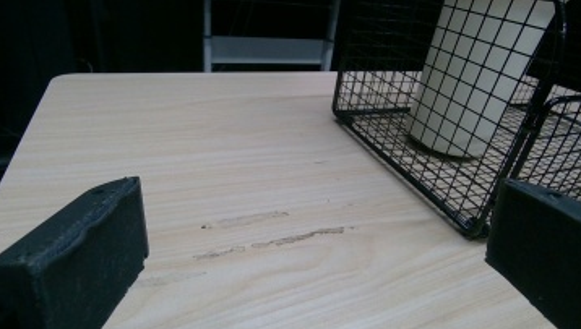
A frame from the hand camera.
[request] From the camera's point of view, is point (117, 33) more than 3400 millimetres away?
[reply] Nope
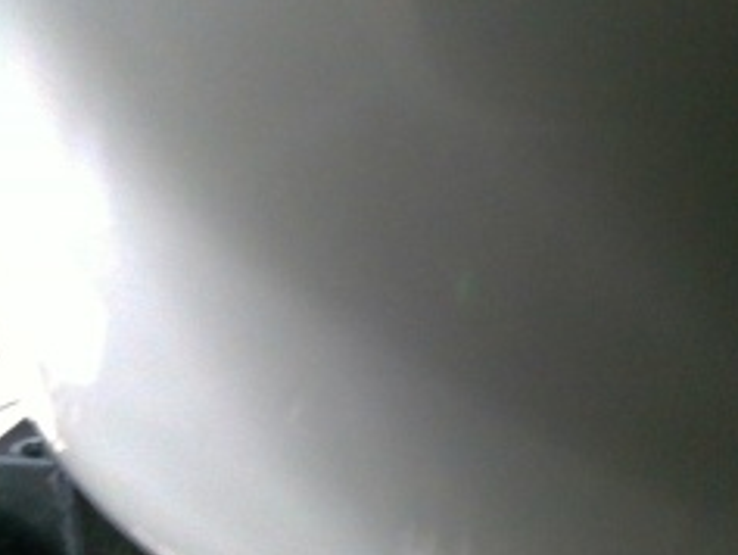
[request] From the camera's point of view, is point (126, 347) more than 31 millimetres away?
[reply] Yep
